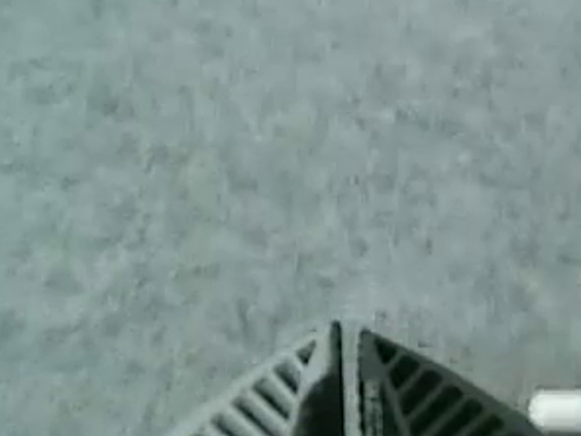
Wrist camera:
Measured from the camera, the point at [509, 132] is 13.0 inches away.
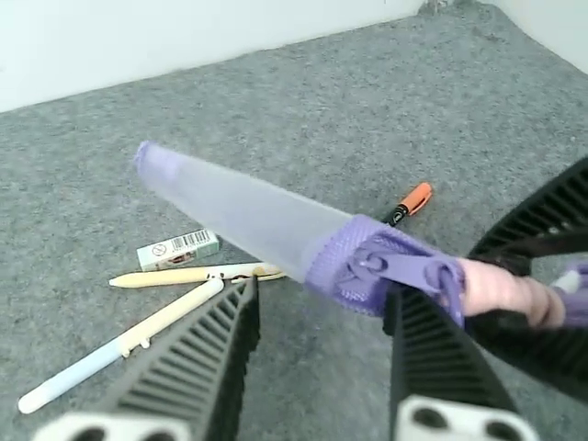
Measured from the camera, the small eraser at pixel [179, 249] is 12.2 inches away.
